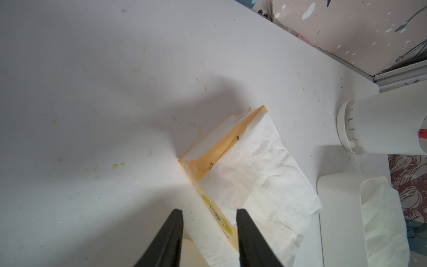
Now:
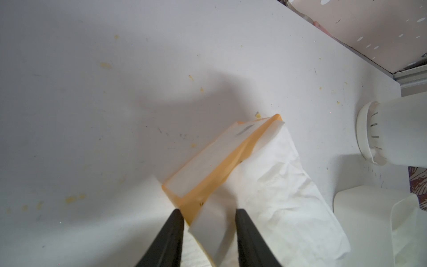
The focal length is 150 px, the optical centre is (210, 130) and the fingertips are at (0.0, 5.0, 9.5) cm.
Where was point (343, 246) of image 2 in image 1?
[316, 205]
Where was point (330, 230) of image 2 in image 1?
[305, 192]
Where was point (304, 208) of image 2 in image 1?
[286, 175]
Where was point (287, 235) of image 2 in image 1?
[275, 195]
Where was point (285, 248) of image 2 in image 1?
[273, 204]
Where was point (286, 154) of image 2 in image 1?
[270, 134]
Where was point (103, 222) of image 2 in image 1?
[137, 184]
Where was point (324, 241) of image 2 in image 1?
[302, 201]
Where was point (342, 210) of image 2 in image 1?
[324, 190]
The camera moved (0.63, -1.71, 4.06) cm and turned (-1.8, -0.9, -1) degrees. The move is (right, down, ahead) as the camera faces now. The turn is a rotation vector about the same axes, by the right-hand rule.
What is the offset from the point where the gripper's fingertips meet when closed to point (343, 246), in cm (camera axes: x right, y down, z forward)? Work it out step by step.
Same point in image 1: (316, 205)
Lens distortion: small
Without the rotation = (316, 205) rotated by (1.8, 0.9, 1) degrees = (317, 202)
Shift in y = 202 - 246 = -44 px
Pixels from centre = 202 - 130 = 72 px
Depth = (focal length · move down - pixels from centre · move ahead) / shift = (150 · (-1.71) - 72 · 4.06) / (-44) = (-256.5 - 292.32) / (-44) = -548.82 / (-44) = 12.5 cm
Right of the camera ≈ 11.1 cm
Down from the camera ≈ 9.1 cm
Offset = (right, down, depth) - fingertips = (11.1, 9.1, 12.5) - (0.0, 5.0, 9.5) = (11.1, 4.1, 3.0) cm
Between the fingers? no
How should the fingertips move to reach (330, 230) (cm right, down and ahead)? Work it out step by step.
Same point in image 1: (305, 192)
Lens distortion: small
Without the rotation = (305, 192) rotated by (1.8, 0.9, 1) degrees = (306, 189)
Shift in y = 189 - 230 = -41 px
Pixels from centre = 189 - 130 = 59 px
Depth = (focal length · move down - pixels from centre · move ahead) / shift = (150 · (-1.71) - 59 · 4.06) / (-41) = (-256.5 - 239.54) / (-41) = -496.04 / (-41) = 12.1 cm
Right of the camera ≈ 9.6 cm
Down from the camera ≈ 7.6 cm
Offset = (right, down, depth) - fingertips = (9.6, 7.6, 12.1) - (0.0, 5.0, 9.5) = (9.6, 2.6, 2.6) cm
Between the fingers? no
